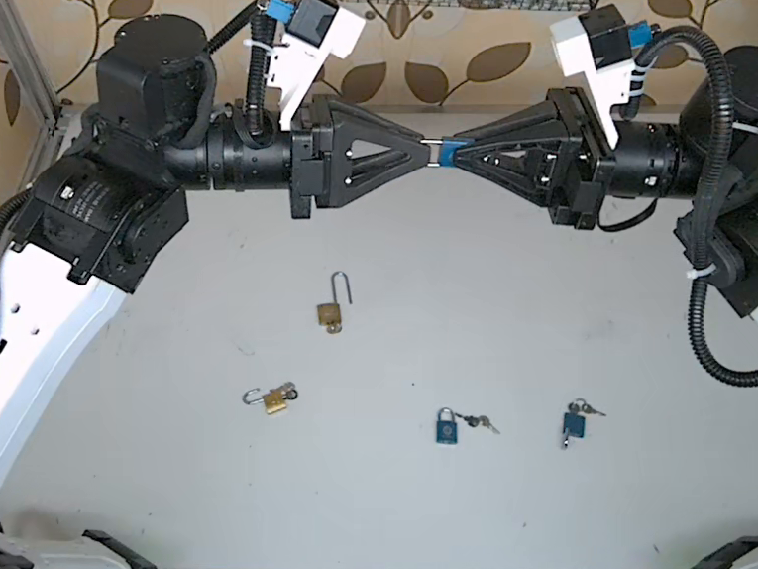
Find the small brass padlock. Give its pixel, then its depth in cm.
(274, 401), 90.4 cm
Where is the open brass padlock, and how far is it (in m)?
(329, 315), 0.982 m
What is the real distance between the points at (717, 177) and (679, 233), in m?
0.048
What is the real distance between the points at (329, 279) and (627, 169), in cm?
56.9
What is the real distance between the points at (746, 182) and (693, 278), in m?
0.073
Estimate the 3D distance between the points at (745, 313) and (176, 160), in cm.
40.4
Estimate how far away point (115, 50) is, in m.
0.435
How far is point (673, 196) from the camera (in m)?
0.536
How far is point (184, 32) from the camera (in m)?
0.454
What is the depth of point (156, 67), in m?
0.432
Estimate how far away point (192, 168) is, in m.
0.492
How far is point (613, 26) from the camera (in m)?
0.468
